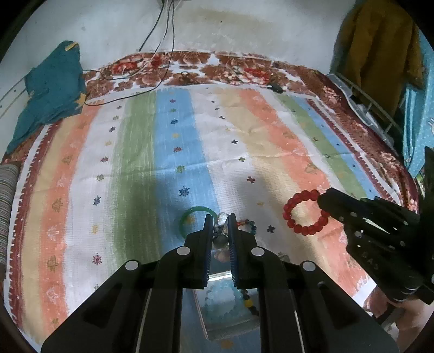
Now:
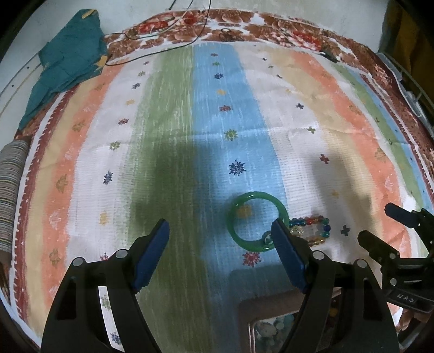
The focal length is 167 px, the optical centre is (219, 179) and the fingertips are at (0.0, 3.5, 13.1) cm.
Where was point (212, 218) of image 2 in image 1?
[169, 225]
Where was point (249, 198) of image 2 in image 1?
[192, 211]
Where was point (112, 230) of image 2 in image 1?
[102, 236]
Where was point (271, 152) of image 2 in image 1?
[208, 178]
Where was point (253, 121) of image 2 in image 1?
[197, 158]
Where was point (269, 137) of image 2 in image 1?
[207, 169]
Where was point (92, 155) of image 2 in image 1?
[82, 184]
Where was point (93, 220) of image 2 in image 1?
[87, 231]
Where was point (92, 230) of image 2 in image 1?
[85, 238]
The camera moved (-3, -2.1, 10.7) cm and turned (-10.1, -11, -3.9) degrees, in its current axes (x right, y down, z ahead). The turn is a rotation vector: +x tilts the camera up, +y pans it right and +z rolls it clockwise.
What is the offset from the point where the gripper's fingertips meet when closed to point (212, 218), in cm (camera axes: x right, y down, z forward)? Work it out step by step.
Same point in image 1: (169, 225)
Lens distortion: too large to triangulate
Depth by eye ≈ 19.5 cm
Right of the camera = (x − centre x) × depth ÷ focal length = (212 − 219) × 19.5 ÷ 167 = -0.8 cm
Down from the camera = (y − centre y) × depth ÷ focal length = (218 − 179) × 19.5 ÷ 167 = 4.6 cm
From the fingertips = (right, down, depth) − fingertips = (-0.8, 4.6, 19.5) − (0.0, 3.5, 13.1) = (-0.8, 1.1, 6.4) cm
Between the fingers? no
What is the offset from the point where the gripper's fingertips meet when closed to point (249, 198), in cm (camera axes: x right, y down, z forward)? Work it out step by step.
Same point in image 1: (192, 211)
Lens distortion: small
Corrected for the turn = (192, 211) rotated by (10.1, 11, 3.9) degrees = (223, 180)
Shift in x = 223 − 249 = -26 px
Pixels from centre = 223 − 219 = 4 px
Depth = (focal length × move right − pixels from centre × move ahead) ÷ shift = (167 × (-3) − 4 × 10.7) ÷ (-26) = (-501 − 42.8) ÷ (-26) = -543.8 ÷ (-26) = 20.9 cm
Right of the camera = (x − centre x) × depth ÷ focal length = (249 − 219) × 20.9 ÷ 167 = 3.8 cm
Down from the camera = (y − centre y) × depth ÷ focal length = (198 − 179) × 20.9 ÷ 167 = 2.4 cm
From the fingertips = (right, down, depth) − fingertips = (3.8, 2.4, 20.9) − (0.0, 3.5, 13.1) = (3.8, -1.1, 7.8) cm
Between the fingers? no
